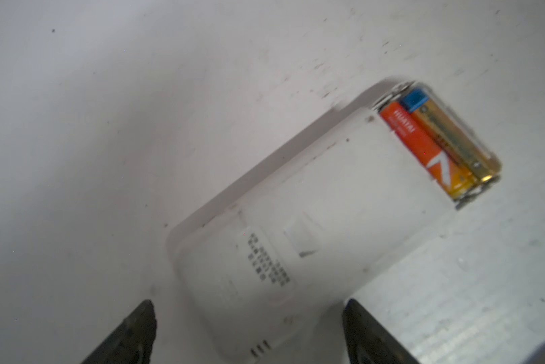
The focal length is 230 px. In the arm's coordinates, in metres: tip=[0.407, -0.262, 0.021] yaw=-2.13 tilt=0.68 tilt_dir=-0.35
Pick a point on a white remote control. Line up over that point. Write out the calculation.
White remote control: at (292, 245)
Where the gripper would land: (244, 311)
Error right in the image ≈ 0.021 m
Error up in the image ≈ 0.025 m
Image right, in the arm's axes = (cos(yaw), sin(yaw)) = (cos(-2.13), sin(-2.13)) = (-0.531, -0.848)
Image up, in the arm's axes = (-sin(yaw), cos(yaw)) = (0.848, -0.531)
Move = error right × image right + error up × image up = 0.021 × (-0.531, -0.848) + 0.025 × (0.848, -0.531) = (0.010, -0.031) m
Goal = tip + move = (0.407, -0.262) + (0.010, -0.031) = (0.417, -0.293) m
Length of the move = √(0.010² + (-0.031)²) = 0.033 m
Already lined up (within 0.02 m)? 0.033 ≥ 0.02, so no
